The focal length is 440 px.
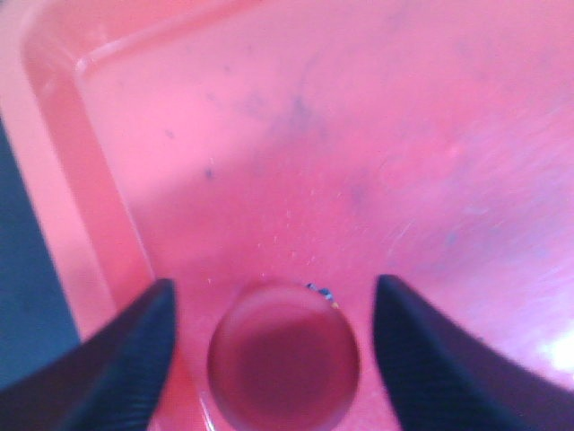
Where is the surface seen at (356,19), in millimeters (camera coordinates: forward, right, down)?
(217, 38, -86)

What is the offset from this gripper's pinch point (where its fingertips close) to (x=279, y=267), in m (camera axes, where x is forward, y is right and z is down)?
(0.073, 0.000, 0.001)

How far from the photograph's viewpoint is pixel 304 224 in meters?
0.198

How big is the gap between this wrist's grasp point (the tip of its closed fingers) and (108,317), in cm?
7.5

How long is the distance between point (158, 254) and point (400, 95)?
133 mm

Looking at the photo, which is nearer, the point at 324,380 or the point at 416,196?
the point at 324,380

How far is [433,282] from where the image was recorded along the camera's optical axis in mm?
192

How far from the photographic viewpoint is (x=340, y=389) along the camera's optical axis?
11.1cm

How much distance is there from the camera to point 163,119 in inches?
8.18

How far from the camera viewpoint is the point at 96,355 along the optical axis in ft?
0.265

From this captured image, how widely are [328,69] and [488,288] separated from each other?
0.122m

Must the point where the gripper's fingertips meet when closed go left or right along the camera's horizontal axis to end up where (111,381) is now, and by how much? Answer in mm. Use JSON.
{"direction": "left", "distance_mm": 29}

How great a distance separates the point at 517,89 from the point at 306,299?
160 millimetres

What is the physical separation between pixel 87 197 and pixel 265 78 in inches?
3.79

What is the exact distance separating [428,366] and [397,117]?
5.64 inches

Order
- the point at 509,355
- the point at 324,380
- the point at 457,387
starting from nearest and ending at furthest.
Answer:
the point at 457,387 → the point at 324,380 → the point at 509,355

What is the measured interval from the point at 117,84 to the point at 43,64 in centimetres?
3.1

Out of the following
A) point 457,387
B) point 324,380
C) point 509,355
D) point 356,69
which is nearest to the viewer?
point 457,387

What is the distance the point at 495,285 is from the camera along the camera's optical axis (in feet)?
0.630

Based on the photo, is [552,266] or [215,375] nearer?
[215,375]

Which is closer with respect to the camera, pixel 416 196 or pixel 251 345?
pixel 251 345

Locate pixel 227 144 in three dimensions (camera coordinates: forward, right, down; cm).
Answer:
(20.5, -2.4, -2.4)

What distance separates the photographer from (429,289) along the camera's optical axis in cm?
19.2

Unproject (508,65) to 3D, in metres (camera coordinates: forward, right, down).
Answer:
(0.213, 0.109, -0.061)

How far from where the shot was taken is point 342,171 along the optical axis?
20.2 centimetres

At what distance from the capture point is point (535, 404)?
6.4 centimetres

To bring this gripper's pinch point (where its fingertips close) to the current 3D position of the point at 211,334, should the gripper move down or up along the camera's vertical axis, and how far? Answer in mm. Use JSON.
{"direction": "down", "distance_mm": 29}
